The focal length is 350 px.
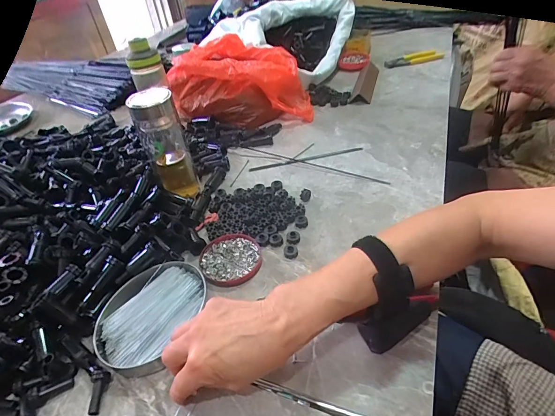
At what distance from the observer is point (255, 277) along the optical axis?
1.448 ft

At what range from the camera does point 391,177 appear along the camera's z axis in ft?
1.854

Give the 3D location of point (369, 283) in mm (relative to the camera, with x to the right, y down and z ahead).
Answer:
(83, 68, 312)

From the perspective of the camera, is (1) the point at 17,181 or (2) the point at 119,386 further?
(1) the point at 17,181

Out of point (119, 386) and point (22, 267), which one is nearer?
point (119, 386)

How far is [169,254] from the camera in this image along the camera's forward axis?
457mm

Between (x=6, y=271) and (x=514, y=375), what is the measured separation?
64.4cm

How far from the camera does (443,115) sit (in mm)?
692

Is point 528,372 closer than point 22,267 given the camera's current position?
No

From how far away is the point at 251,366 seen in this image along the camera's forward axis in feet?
0.936

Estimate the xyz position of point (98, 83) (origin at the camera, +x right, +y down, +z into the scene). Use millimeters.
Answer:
(-488, -339, 944)

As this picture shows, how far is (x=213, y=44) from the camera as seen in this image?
2.664 feet

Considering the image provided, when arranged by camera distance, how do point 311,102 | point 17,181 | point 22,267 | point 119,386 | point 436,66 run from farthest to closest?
point 436,66 > point 311,102 > point 17,181 > point 22,267 > point 119,386

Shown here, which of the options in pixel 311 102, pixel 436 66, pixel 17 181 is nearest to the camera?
pixel 17 181

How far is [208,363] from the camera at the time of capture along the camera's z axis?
0.912ft

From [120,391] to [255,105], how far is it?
0.567 meters

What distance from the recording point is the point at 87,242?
1.489 feet

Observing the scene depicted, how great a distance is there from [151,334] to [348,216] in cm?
30.3

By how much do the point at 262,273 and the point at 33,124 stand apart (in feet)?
2.601

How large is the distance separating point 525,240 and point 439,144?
369mm

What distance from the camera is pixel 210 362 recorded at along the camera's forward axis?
278 millimetres

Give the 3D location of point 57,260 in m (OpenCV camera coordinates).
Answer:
(-0.274, 0.066, 0.431)

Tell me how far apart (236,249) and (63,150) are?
17.18 inches
